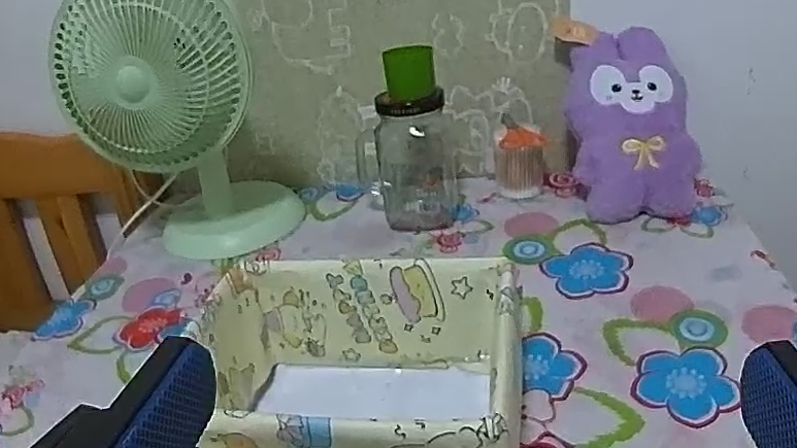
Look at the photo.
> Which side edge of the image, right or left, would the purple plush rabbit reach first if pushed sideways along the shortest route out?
right
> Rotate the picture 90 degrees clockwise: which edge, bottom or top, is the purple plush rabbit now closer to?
bottom
